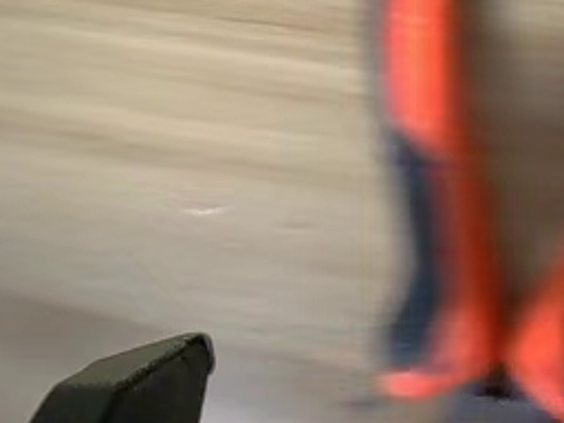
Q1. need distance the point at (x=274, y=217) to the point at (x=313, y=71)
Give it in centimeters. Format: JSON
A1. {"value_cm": 2.9}

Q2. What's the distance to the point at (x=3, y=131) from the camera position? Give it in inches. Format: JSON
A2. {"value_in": 7.6}

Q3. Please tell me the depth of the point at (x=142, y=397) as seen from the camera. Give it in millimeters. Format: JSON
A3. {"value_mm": 83}

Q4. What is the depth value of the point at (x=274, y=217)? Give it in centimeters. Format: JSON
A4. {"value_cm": 17.5}

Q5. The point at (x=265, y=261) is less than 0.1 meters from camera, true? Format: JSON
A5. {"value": false}

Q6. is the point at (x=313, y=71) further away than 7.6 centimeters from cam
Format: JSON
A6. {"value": true}

